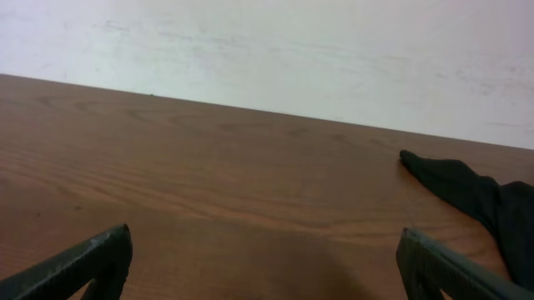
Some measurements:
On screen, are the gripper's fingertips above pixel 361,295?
Yes.
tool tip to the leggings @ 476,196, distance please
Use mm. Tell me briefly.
Something like 423 millimeters.
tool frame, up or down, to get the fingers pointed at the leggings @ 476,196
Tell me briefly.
Move down.
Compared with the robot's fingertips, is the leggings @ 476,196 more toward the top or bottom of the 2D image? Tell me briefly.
The leggings @ 476,196 is nearer the top of the 2D image than the robot's fingertips.
